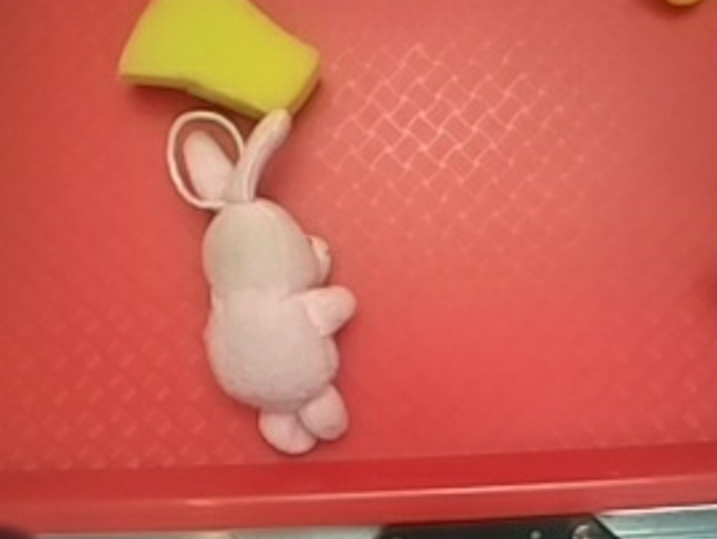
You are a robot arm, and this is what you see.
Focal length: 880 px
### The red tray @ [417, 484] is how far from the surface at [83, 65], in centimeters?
approx. 18.1 cm

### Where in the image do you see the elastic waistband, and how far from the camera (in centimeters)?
not in the image

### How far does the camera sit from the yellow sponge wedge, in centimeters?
approx. 27.9 cm

